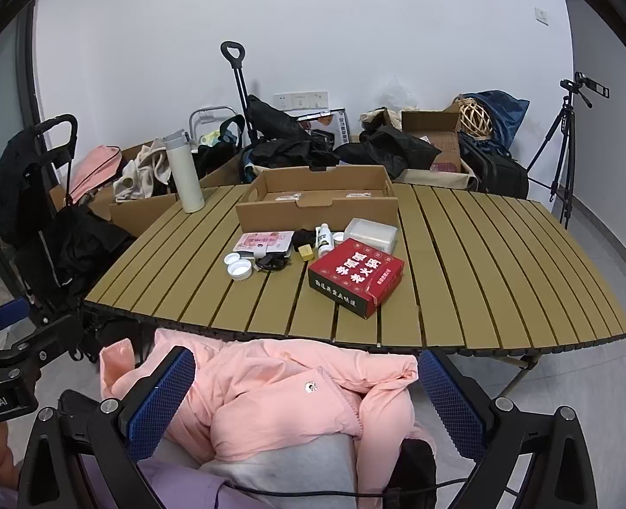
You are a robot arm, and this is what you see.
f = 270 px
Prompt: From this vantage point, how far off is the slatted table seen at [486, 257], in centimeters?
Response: 43.5

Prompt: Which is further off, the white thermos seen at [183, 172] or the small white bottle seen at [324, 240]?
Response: white thermos

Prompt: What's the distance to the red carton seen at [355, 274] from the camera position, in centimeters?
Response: 37.9

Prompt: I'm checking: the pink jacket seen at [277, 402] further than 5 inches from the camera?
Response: yes

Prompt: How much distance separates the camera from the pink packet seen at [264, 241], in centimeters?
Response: 49.7

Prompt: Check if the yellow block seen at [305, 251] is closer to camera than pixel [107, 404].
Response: no

